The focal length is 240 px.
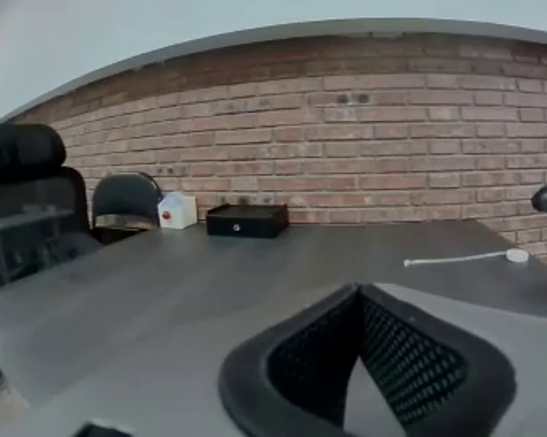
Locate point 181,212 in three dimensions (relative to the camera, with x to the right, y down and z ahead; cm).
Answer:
(-35.1, -1.8, 96.9)

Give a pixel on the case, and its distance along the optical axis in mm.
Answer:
[517, 257], 367 mm

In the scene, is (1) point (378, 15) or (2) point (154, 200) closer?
(1) point (378, 15)

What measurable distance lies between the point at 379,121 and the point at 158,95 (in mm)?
940

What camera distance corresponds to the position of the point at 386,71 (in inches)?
25.99

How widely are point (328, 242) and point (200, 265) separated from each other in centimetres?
34.4

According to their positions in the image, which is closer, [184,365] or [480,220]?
[184,365]

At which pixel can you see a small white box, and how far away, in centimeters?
(178, 212), 96.5 centimeters

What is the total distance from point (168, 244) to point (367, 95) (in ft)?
2.676

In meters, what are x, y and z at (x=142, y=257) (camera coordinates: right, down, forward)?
(-0.375, 0.116, 0.719)

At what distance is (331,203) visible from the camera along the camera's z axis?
0.846 metres

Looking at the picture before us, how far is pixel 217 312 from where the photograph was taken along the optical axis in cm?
44.4

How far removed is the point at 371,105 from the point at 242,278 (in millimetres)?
658

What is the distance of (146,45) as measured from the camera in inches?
32.39

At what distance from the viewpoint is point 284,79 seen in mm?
795

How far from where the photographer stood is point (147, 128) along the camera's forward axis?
3.480 feet

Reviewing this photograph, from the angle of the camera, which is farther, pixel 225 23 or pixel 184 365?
pixel 225 23

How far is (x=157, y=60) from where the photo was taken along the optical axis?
913 millimetres

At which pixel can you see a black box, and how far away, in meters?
[244, 221], 0.809 meters

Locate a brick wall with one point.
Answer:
(375, 133)

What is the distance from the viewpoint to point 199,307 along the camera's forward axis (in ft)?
1.518
